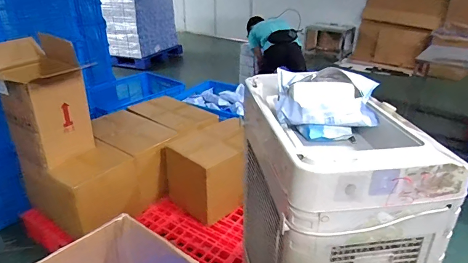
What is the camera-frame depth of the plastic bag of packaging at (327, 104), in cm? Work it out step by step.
Opposite edges: (277, 117), (377, 117)
Actual size across the view ≈ 27.1 cm
Size in pixels = 377 - 277 = 100 px
Focal length ≈ 350 px
Depth = focal length · actual size / size in pixels = 350 · 27.1 / 100 = 94.8 cm
